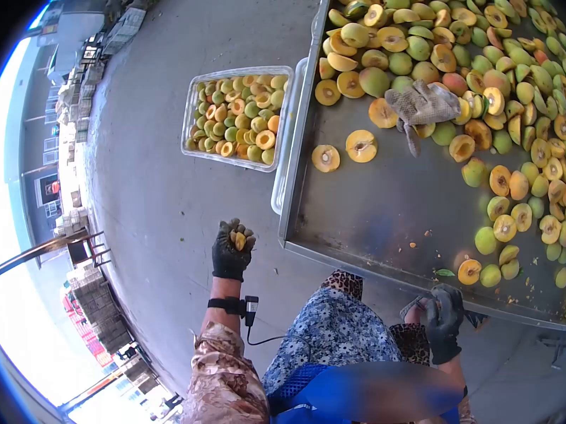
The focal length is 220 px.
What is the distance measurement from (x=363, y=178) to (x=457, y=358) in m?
0.446

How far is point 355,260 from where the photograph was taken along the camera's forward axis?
468mm

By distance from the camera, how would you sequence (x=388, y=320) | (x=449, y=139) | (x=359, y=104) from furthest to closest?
(x=388, y=320)
(x=359, y=104)
(x=449, y=139)

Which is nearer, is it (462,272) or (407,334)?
(462,272)

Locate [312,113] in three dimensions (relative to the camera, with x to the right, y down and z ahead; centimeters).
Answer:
(6.3, -22.6, 45.7)

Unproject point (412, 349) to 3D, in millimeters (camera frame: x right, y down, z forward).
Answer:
(445, 484, 543)

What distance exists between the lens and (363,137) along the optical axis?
39.2cm

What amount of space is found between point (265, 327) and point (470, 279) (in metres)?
1.204

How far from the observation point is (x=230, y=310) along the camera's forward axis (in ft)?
1.273

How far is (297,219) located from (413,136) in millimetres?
337

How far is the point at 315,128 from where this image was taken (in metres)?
0.471

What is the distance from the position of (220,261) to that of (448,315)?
471mm

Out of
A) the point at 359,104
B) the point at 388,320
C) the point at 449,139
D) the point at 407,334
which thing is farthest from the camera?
the point at 388,320

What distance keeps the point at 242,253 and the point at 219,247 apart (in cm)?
5.6

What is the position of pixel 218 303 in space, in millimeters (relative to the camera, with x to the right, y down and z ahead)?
(-133, 182, 395)

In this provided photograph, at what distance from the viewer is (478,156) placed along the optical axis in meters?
0.300

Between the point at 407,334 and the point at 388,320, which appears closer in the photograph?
the point at 407,334

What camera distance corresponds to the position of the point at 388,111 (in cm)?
36.9

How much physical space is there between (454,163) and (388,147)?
154 millimetres

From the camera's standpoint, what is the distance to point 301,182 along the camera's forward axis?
1.682 ft

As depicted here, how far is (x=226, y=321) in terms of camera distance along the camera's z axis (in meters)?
0.367

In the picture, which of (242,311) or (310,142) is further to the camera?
(310,142)

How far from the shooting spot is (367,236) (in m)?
0.468
